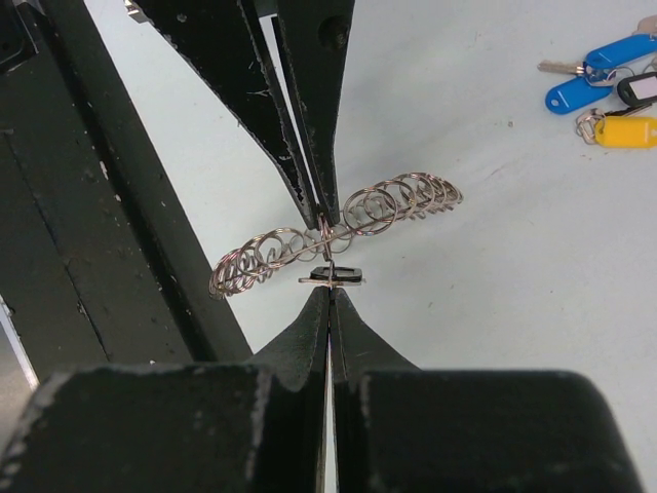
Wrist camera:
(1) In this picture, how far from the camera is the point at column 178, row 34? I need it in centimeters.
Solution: 8.9 centimeters
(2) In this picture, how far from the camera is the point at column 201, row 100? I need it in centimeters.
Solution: 30.7 centimeters
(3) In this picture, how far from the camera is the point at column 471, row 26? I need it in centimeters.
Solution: 29.4 centimeters
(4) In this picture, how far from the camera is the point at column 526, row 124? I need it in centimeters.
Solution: 29.1 centimeters
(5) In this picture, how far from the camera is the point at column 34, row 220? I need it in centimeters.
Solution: 31.0 centimeters
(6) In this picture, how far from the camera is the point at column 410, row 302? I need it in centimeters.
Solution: 29.5 centimeters
